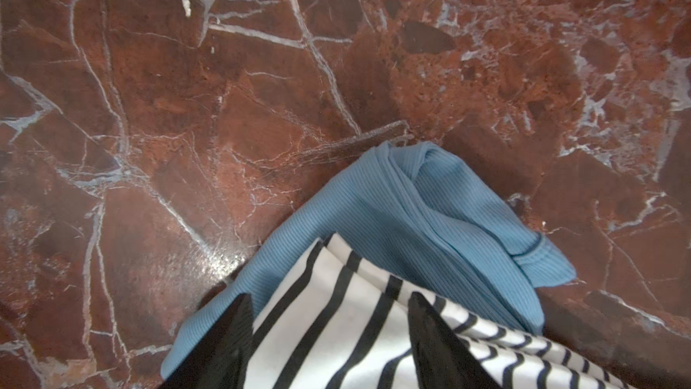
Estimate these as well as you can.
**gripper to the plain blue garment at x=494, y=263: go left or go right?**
Right

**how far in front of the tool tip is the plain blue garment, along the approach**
2.7 centimetres

